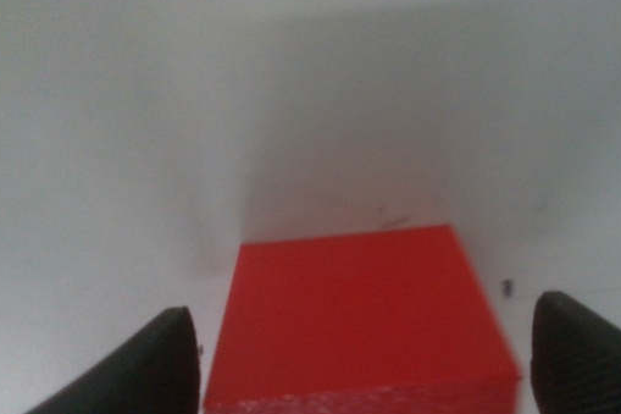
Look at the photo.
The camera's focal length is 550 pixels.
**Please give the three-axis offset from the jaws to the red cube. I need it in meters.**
0.004 m to the left, 0.011 m up, 0.010 m back

